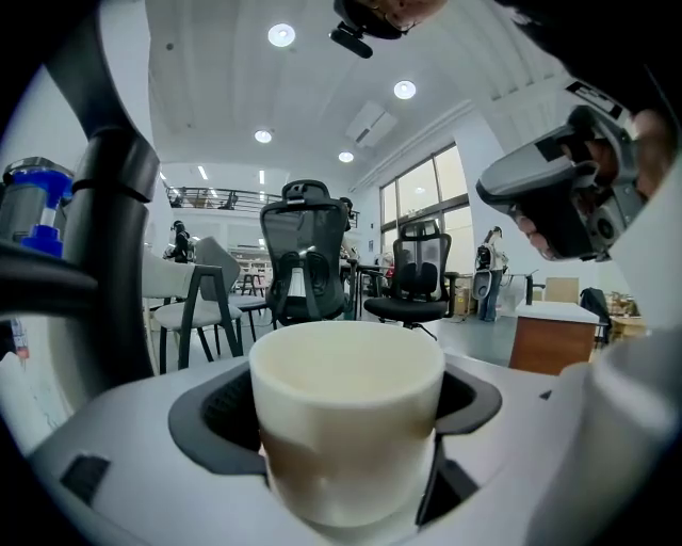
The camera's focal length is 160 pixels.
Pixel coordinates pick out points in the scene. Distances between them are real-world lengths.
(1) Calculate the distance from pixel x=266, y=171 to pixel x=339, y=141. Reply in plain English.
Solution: It comes to 2.82 m.
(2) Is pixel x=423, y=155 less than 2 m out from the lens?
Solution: Nope
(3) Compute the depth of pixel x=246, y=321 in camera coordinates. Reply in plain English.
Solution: The depth is 1.84 m.
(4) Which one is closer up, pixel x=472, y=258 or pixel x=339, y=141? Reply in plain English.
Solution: Pretty sure it's pixel x=472, y=258.
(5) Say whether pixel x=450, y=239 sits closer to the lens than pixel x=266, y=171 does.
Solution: Yep
